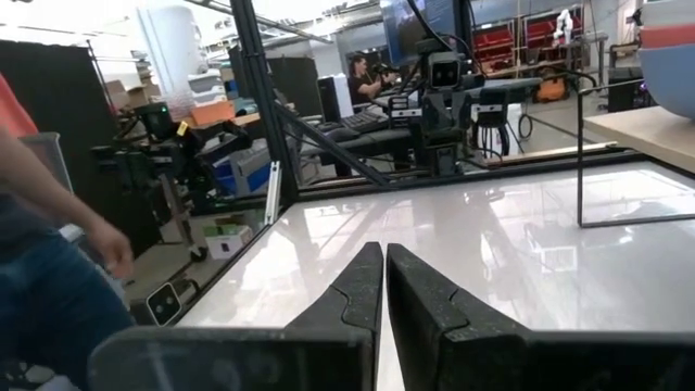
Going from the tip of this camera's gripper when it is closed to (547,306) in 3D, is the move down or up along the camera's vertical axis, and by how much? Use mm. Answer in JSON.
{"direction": "down", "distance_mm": 90}

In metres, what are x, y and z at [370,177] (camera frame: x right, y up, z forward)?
(0.039, 0.047, 0.783)

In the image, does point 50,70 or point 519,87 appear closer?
point 519,87

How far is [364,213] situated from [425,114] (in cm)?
22.5

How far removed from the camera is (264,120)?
774mm

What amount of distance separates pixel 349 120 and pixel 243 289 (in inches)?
44.52

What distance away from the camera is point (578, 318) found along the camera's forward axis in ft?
1.086

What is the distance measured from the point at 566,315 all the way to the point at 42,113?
3043 mm

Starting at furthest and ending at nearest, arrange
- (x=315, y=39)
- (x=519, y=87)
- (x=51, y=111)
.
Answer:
(x=315, y=39)
(x=51, y=111)
(x=519, y=87)

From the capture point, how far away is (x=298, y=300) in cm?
44.9

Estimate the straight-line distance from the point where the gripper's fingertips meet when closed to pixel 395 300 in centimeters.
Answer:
2.3

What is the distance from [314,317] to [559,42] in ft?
16.613

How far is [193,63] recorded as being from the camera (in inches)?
131.25

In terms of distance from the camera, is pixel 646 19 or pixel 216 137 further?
pixel 216 137

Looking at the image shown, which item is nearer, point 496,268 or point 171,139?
point 496,268

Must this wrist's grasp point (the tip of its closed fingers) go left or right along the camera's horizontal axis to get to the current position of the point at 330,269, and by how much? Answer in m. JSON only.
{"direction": "left", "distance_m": 0.043}

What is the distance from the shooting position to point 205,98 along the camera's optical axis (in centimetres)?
286.2

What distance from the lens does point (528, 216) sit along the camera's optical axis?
54.8 cm

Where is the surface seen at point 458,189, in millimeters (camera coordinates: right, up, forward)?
(215, 19, 721)

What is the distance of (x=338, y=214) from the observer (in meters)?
0.712

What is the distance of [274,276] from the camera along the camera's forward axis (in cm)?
52.1

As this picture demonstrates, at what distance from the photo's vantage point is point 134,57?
340.7 cm

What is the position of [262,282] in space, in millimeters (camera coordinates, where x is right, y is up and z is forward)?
(-131, -121, 510)

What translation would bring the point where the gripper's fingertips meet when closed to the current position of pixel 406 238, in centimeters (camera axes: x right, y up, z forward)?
(7.4, -4.3, 44.7)

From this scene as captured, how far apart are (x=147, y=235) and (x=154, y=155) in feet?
8.560

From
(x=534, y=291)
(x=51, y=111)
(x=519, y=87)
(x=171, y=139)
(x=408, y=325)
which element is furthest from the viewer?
(x=51, y=111)

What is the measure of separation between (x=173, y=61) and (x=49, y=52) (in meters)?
0.990
